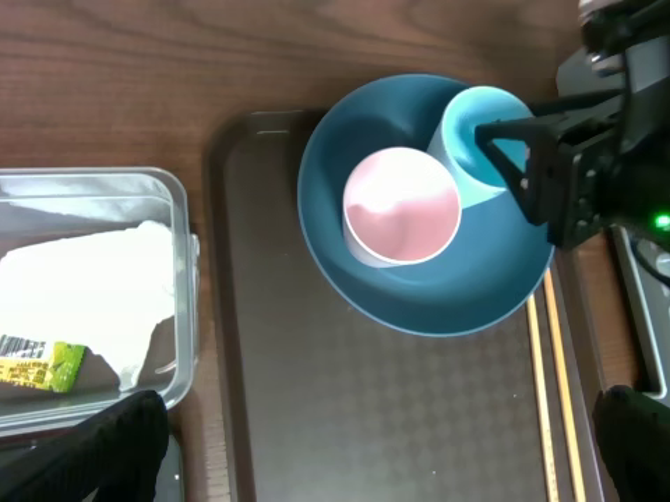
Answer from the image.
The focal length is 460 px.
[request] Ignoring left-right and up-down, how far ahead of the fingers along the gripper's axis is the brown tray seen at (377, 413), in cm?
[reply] Roughly 18.4 cm.
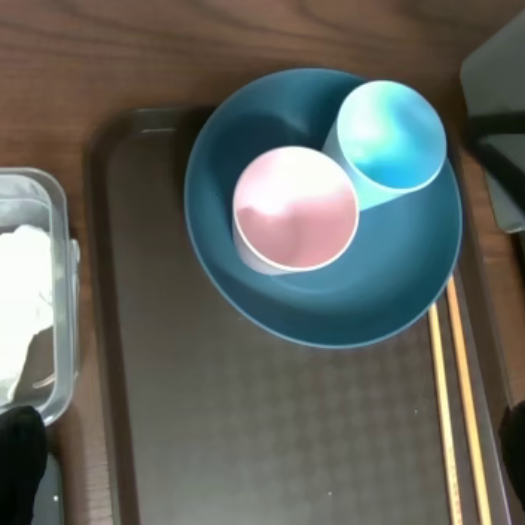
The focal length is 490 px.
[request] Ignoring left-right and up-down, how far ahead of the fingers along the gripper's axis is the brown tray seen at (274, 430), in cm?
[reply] Roughly 18.5 cm.
